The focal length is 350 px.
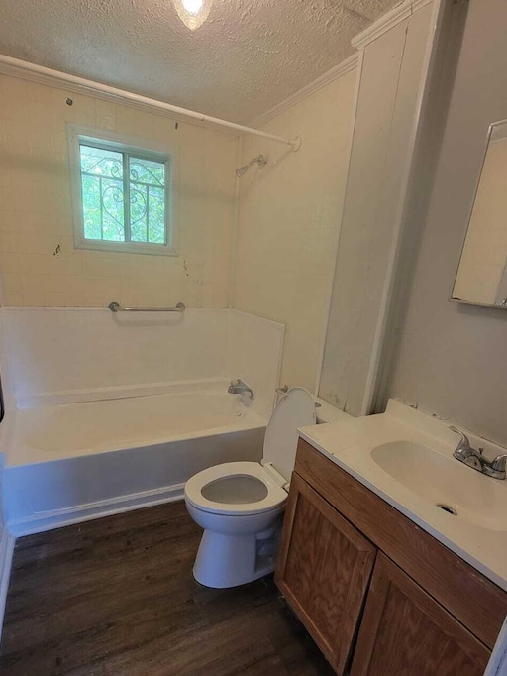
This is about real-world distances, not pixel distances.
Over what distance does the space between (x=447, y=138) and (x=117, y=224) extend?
2019 mm

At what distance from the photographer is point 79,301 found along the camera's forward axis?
2.43 meters

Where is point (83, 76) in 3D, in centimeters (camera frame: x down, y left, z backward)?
(-149, 98, -208)

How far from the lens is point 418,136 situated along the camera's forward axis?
1.40 metres

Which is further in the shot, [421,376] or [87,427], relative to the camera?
[87,427]

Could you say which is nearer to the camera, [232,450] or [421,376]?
[421,376]

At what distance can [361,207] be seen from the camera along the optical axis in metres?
1.61

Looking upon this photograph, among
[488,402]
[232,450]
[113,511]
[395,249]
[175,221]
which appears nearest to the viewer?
[488,402]

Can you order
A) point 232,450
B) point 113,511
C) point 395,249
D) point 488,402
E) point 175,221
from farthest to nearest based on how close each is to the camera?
point 175,221, point 232,450, point 113,511, point 395,249, point 488,402

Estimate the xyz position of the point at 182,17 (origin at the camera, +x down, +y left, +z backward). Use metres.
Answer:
(-1.11, 0.25, -1.30)

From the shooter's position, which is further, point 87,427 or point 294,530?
point 87,427

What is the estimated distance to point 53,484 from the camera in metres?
1.74

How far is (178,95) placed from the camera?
2239 mm

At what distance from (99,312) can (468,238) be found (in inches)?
87.9

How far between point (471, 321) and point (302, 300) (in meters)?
0.97

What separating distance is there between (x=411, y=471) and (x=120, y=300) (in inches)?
85.5

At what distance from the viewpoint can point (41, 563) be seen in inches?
59.8

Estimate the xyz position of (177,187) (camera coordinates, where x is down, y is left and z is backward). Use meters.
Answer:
(-1.08, 0.56, -2.63)

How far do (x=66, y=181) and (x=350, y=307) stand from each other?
1.98 m

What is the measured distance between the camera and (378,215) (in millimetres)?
1535

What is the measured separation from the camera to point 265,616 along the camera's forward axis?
1.40 metres

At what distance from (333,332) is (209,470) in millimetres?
922

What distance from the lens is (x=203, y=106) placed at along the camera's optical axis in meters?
2.36
